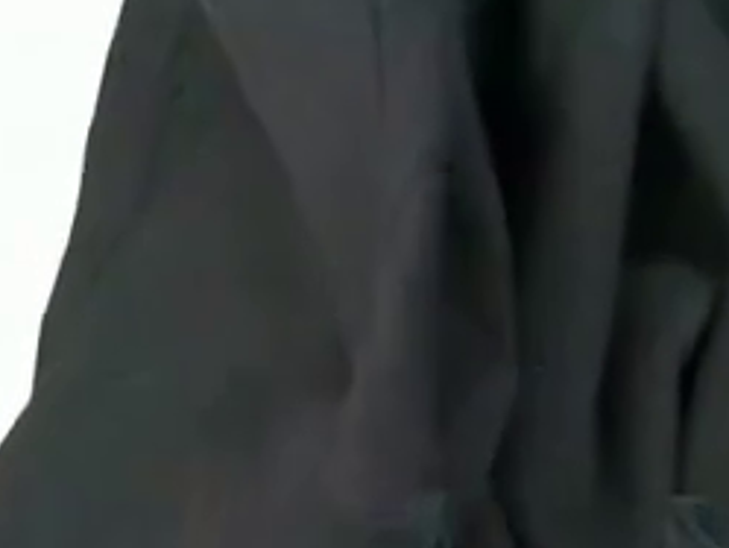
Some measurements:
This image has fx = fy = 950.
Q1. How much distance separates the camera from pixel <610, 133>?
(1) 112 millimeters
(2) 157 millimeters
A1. 2

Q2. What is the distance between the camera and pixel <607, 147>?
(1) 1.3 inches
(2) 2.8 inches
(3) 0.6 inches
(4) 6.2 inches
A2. 4

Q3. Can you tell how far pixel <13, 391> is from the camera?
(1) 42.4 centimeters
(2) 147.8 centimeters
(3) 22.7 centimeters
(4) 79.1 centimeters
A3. 3

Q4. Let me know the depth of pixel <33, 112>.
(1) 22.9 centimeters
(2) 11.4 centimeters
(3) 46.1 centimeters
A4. 1

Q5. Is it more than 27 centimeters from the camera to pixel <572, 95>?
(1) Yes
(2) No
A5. 2

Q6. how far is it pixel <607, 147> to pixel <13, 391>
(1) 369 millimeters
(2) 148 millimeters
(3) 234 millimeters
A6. 2

